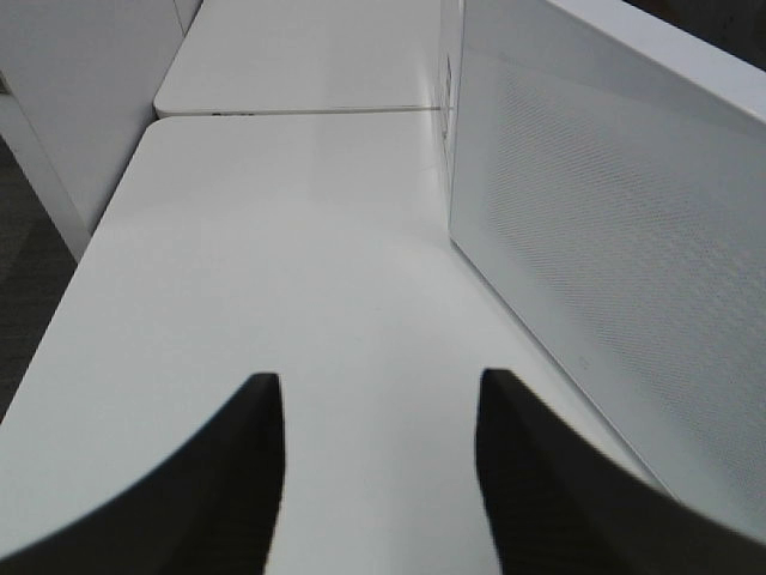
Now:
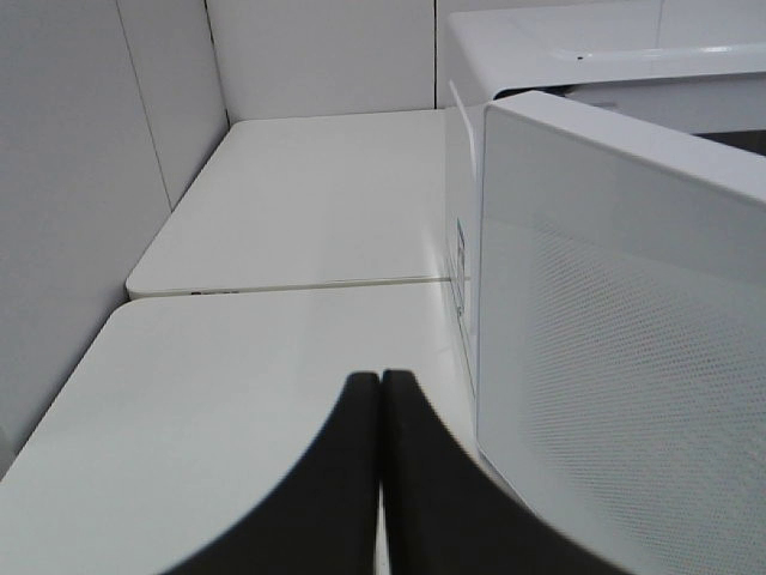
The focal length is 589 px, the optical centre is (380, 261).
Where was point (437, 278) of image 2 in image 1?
[428, 107]
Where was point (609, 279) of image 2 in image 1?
[546, 99]
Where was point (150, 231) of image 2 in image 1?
[167, 55]
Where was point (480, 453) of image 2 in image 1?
[452, 241]
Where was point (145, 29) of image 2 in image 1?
out of view
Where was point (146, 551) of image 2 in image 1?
[204, 299]
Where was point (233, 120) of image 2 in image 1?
out of view
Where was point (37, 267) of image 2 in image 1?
[86, 83]
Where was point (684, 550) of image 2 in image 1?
[576, 285]
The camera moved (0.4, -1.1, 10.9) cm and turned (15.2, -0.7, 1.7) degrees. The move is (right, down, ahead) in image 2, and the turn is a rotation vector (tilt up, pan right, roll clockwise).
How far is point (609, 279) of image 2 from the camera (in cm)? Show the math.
Match in image 1: (546, 99)
Lens distortion: small
With the camera's turn undone = (546, 99) rotated by (-15.2, 0.7, -1.7) degrees = (545, 254)
Parallax in x = 545 − 609 = -64 px
Pixels from centre = 545 − 380 = 165 px
Depth = (focal length × move right − pixels from centre × move ahead) ÷ parallax = (589 × 0.4 − 165 × 10.9) ÷ (-64) = (235.6 − 1798.5) ÷ (-64) = -1562.9 ÷ (-64) = 24.4 cm
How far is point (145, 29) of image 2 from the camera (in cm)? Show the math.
Match in image 1: out of view, so can't triangulate
Depth by eye ≈ 71.7 cm
